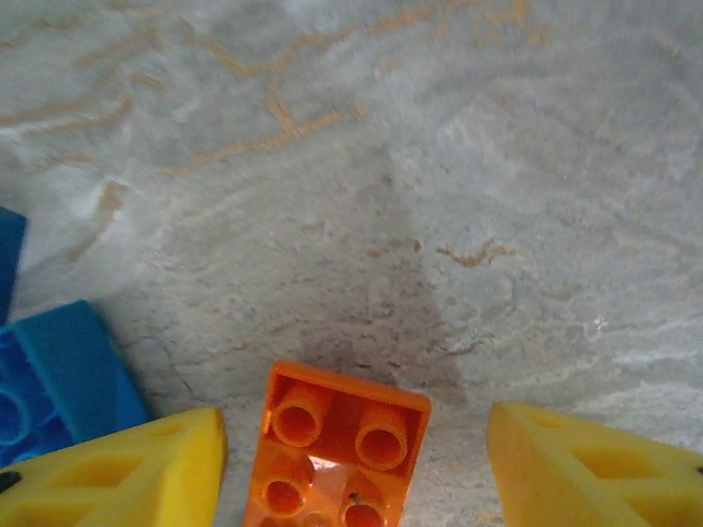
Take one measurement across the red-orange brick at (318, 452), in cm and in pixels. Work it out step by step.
Real span: about 3.1 cm
Endpoints: (258, 442), (413, 470)
Apparent span = sqrt((413 - 258)^2 + (470 - 442)^2) = 158 px
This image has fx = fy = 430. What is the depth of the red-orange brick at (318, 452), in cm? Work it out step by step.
Distance from the camera = focal length * real span / apparent span = 430 * 3.1 / 158 = 8.4 cm
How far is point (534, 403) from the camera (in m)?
0.096
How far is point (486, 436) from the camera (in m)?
0.098
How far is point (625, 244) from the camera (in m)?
0.088
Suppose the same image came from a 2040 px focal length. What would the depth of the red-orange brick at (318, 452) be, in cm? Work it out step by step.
Distance from the camera = focal length * real span / apparent span = 2040 * 3.1 / 158 = 40.0 cm
